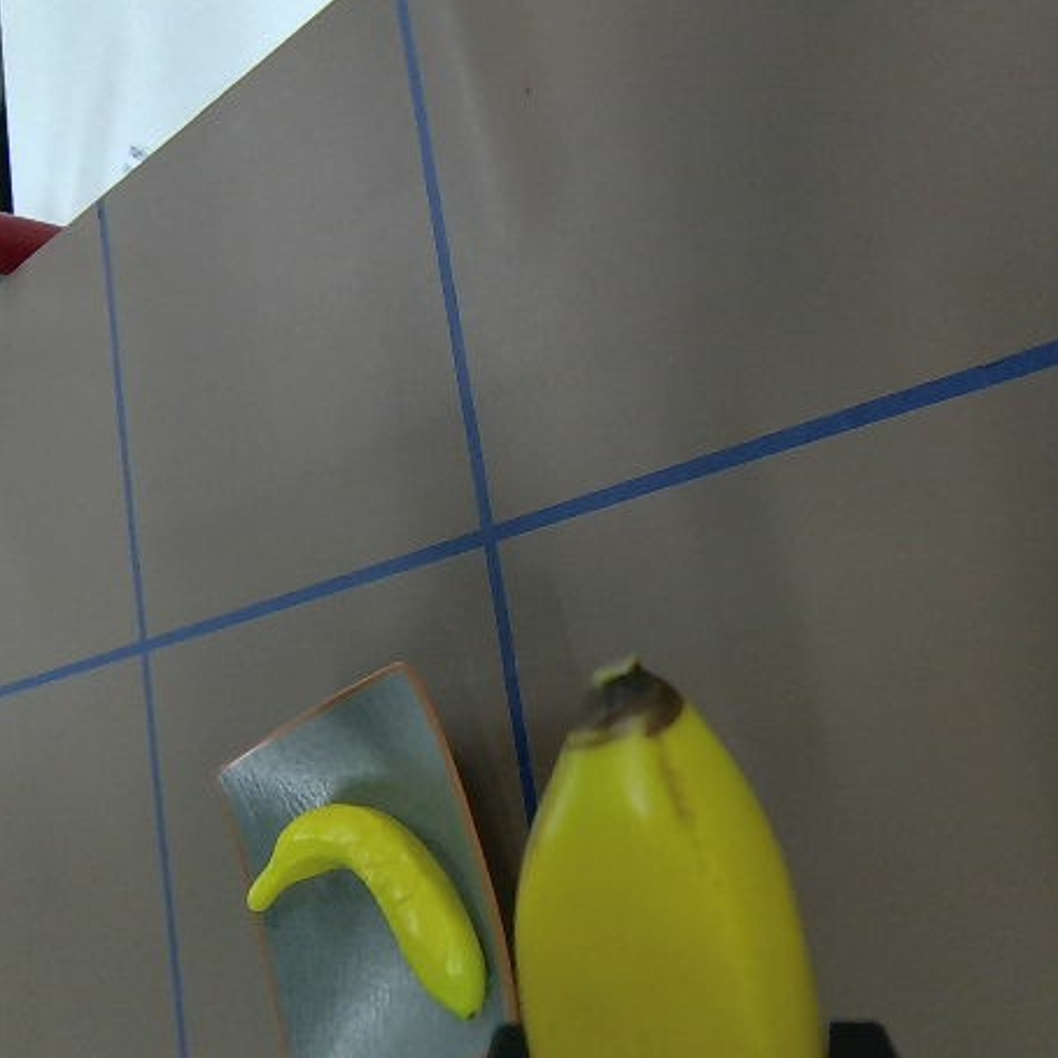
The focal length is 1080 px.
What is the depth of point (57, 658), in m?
0.984
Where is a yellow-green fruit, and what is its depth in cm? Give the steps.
Location: (658, 928)
Edge pixels: (525, 859), (781, 859)
Size in pixels = 781 - 525 = 256 px
Real size: about 3.3 cm
Distance from the camera = focal length * real size / size in pixels = 1080 * 3.3 / 256 = 13.9 cm
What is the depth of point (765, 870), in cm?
13.3
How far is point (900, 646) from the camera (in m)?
0.483
